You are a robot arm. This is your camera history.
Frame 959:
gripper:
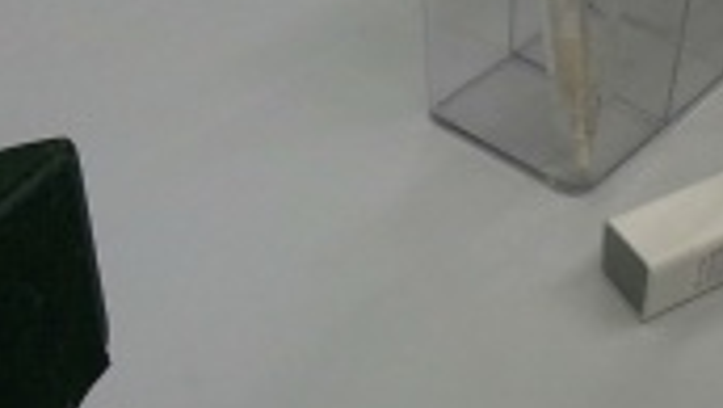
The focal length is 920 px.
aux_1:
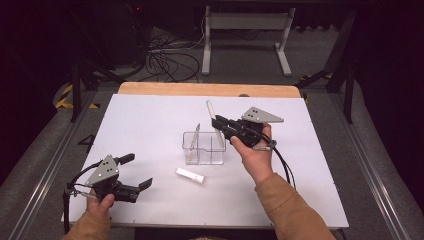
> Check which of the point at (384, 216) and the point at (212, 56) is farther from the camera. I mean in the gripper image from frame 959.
point at (212, 56)
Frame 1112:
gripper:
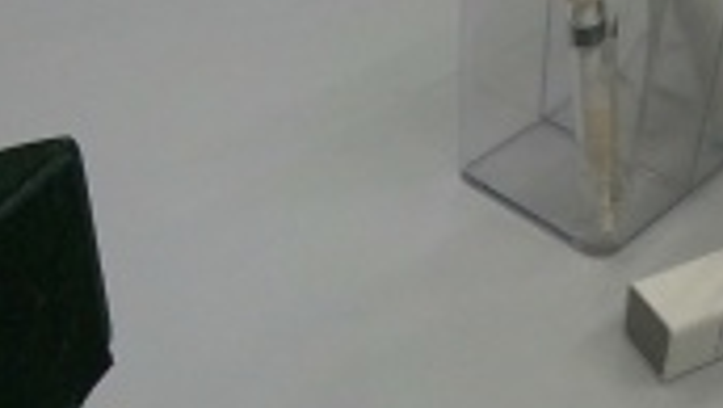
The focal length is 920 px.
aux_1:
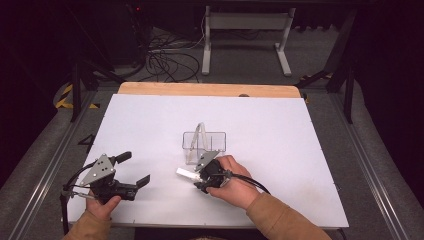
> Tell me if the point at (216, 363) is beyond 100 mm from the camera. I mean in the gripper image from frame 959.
Yes
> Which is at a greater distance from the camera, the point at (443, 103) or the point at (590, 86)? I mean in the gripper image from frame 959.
point at (443, 103)
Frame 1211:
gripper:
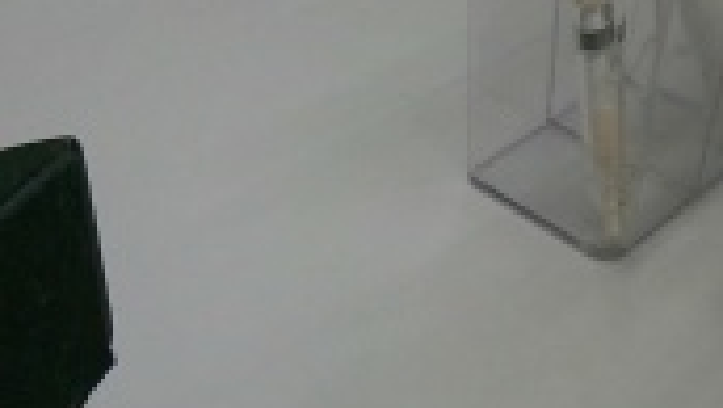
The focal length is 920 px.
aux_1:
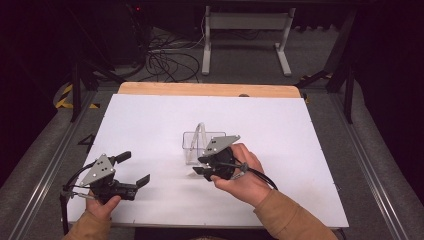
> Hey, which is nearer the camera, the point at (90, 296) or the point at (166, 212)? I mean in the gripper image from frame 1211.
point at (90, 296)
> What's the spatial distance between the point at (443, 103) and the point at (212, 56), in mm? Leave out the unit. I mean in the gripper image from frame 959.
89
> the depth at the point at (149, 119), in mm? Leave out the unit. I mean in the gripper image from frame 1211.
326
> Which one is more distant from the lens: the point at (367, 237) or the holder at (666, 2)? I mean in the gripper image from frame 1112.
point at (367, 237)
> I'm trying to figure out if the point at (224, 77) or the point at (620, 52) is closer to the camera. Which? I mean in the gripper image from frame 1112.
point at (620, 52)
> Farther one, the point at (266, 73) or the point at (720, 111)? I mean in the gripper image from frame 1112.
point at (266, 73)
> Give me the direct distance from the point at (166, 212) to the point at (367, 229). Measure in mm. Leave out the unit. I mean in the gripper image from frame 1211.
62
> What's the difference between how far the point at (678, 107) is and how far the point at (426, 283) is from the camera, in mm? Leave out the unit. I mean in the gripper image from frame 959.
36
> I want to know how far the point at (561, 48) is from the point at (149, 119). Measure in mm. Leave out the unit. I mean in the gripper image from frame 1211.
157
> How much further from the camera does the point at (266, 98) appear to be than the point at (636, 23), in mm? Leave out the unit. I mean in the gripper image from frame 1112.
124
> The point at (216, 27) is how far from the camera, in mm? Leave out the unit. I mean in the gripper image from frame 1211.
377
